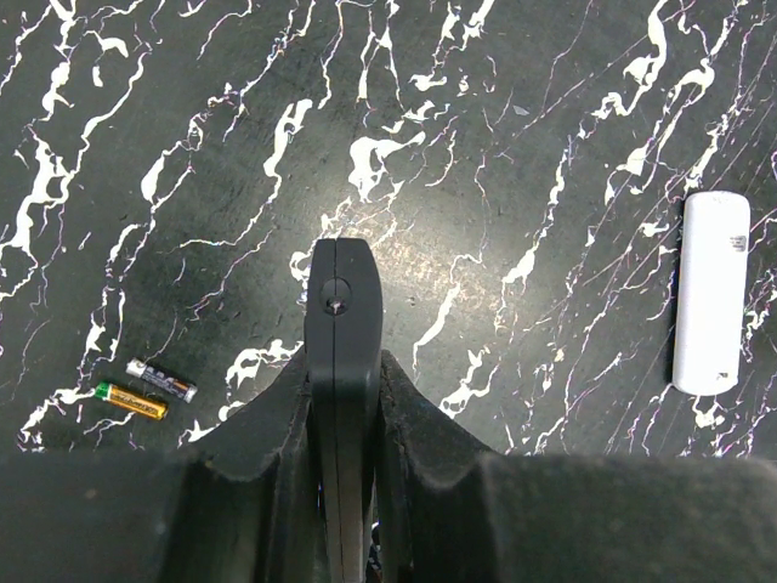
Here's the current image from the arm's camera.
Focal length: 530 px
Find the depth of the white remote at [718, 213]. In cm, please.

Somewhere near 35.6 cm.

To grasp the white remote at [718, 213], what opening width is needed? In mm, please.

The white remote at [718, 213]: about 43 mm.

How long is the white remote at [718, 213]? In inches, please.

Around 5.6 in, longest side.

